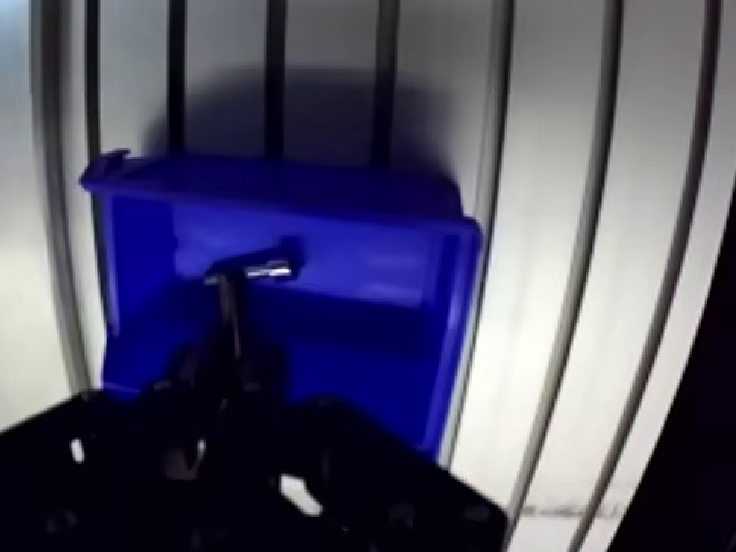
camera depth of the point at (504,473): 12 inches.
d_depth(the point at (69,292), the point at (372,38)): 3 inches.
the point at (573,407) depth from viewpoint: 11 inches.
